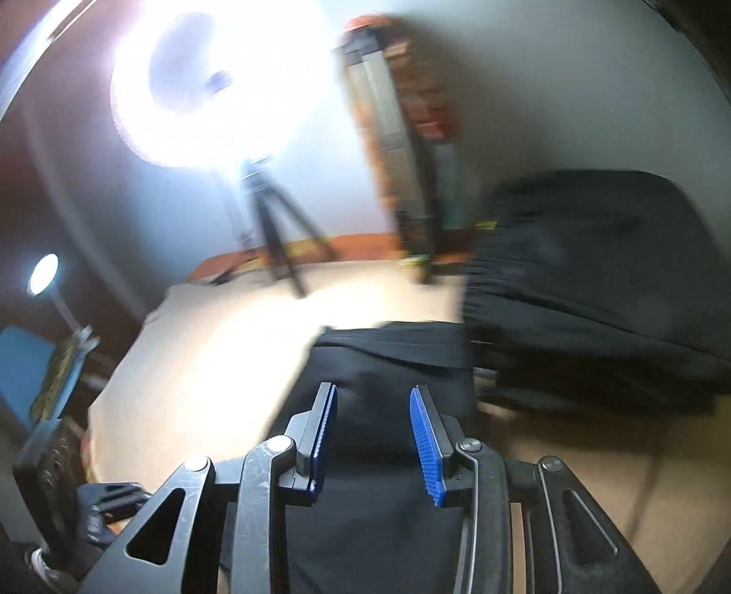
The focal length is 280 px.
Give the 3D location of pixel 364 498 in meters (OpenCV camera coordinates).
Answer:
(-0.002, 0.126, 0.168)

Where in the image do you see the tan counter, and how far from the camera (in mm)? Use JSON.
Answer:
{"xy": [219, 347], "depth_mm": 381}

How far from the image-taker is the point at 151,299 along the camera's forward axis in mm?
1288

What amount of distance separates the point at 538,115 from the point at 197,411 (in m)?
0.54

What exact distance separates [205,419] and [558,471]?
356mm

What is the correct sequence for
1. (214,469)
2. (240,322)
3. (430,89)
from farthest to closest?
(240,322) > (430,89) > (214,469)

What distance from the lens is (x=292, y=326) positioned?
1.173 feet

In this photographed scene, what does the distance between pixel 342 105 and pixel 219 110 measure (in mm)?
165

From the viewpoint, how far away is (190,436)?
0.919 feet

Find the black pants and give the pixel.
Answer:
(379, 379)

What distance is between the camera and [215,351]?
0.38 meters

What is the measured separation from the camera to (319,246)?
1.528ft

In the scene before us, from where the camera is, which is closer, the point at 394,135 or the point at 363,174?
the point at 394,135

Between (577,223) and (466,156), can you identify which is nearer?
(577,223)

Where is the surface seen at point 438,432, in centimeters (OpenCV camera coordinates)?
(2.3, 3.6, 8.1)

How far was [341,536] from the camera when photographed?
0.15 m

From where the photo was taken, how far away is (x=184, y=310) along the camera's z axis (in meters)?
0.52

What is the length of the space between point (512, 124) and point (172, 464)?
22.03 inches

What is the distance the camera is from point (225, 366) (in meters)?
0.35
